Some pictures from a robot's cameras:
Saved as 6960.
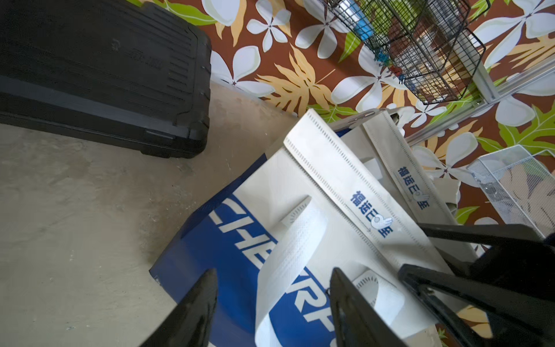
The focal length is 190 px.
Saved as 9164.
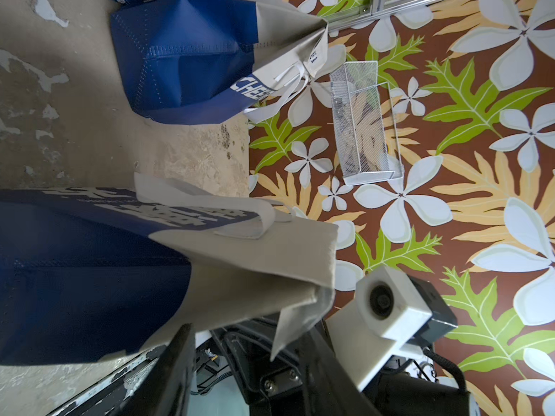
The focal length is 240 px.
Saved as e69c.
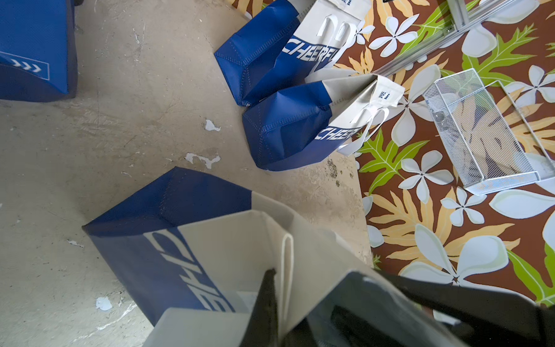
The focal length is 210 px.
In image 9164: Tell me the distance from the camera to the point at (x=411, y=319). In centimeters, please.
14.5

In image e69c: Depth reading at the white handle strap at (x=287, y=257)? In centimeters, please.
8.7

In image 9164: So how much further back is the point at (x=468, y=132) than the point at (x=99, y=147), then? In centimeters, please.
38.2

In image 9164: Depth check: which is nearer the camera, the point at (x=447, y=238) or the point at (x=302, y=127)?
point at (x=447, y=238)

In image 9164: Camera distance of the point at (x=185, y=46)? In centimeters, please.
27.6

